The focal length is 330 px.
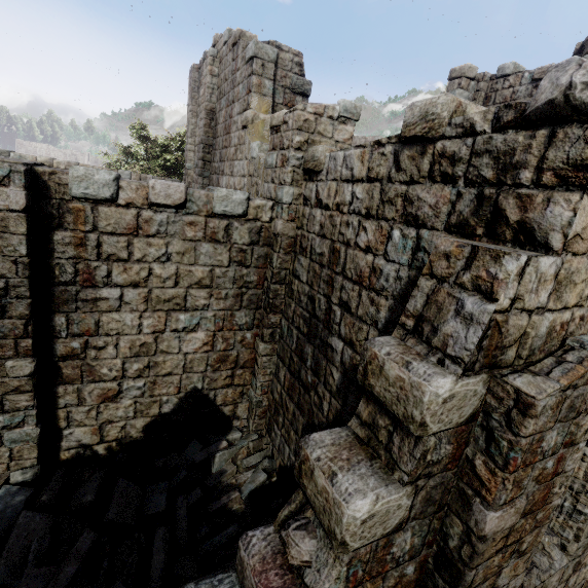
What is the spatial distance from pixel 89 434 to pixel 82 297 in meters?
2.86

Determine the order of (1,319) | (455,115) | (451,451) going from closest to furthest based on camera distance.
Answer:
1. (451,451)
2. (455,115)
3. (1,319)

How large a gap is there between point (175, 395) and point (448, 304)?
6170mm

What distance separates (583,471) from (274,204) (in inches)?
274

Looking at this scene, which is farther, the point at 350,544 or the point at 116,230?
the point at 116,230

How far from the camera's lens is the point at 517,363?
2.75m

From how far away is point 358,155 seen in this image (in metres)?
4.77

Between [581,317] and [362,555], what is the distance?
2785 millimetres

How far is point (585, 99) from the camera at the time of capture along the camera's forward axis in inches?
90.0

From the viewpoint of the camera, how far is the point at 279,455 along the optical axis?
721cm

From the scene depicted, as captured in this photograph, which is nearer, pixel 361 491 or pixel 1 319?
pixel 361 491

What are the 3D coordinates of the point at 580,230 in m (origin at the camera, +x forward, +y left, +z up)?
(2.51, -2.18, 0.49)

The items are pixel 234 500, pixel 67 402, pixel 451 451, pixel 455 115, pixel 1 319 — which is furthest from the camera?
pixel 234 500

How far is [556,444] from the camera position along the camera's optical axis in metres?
2.82

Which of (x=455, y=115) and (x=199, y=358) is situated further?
(x=199, y=358)

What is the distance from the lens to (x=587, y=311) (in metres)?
3.04

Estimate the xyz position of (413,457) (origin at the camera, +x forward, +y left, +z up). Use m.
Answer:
(2.58, -0.92, -1.25)

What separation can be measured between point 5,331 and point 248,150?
6.99 metres

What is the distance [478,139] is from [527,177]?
2.15ft

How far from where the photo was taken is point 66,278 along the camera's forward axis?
5486 mm

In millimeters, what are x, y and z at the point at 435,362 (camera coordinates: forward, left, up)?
(2633, -1116, -535)

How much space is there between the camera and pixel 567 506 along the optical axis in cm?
560

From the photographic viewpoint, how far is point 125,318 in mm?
6114
